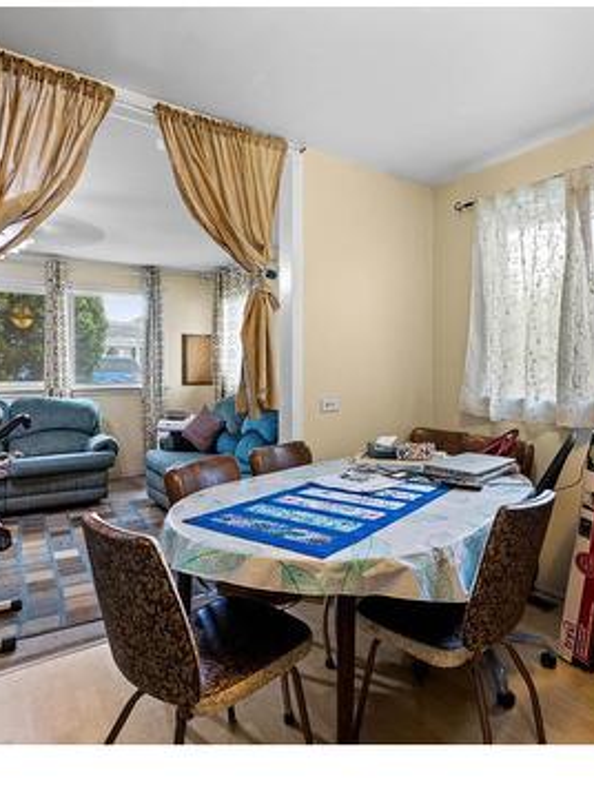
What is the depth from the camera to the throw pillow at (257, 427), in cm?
418.8
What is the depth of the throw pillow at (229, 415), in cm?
483.6
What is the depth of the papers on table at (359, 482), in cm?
209.4
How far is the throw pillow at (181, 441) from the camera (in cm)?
502.7
